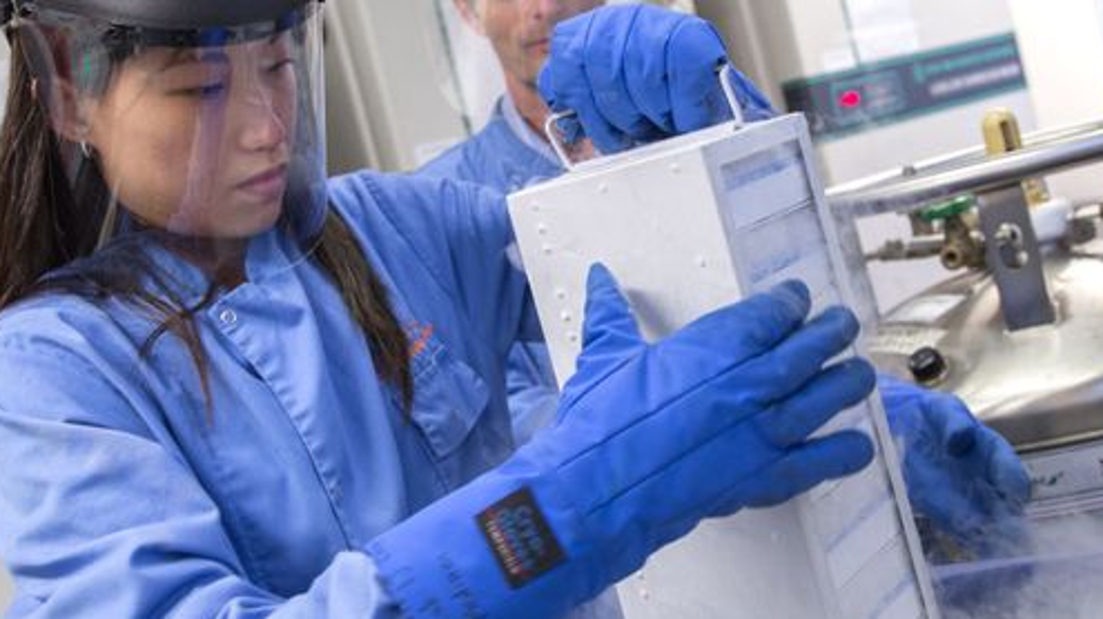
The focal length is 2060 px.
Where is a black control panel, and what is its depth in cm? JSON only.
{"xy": [905, 85], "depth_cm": 323.2}
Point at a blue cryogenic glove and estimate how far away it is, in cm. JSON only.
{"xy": [959, 473], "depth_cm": 164.0}
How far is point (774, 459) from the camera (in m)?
1.220
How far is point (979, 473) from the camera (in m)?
1.639
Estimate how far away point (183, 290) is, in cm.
144.0
